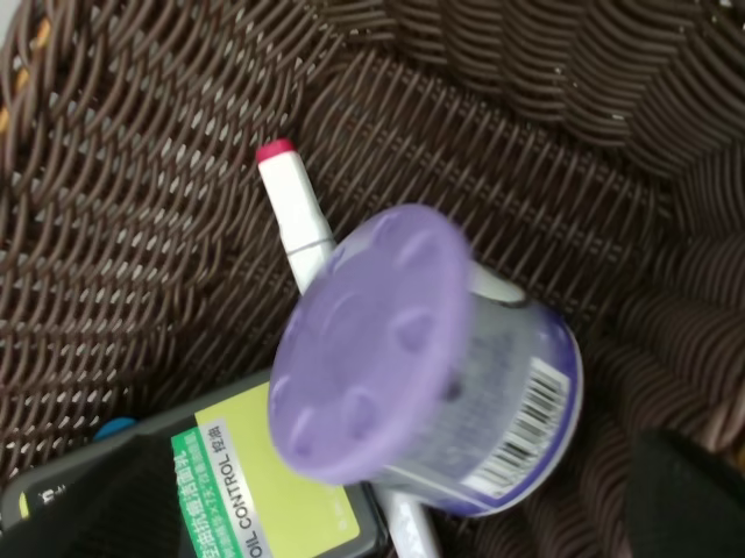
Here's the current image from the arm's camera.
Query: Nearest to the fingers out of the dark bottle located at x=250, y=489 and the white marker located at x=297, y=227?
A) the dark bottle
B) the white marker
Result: A
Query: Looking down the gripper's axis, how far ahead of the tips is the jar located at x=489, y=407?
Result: 1.7 cm
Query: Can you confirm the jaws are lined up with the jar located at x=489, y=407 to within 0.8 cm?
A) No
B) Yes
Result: A
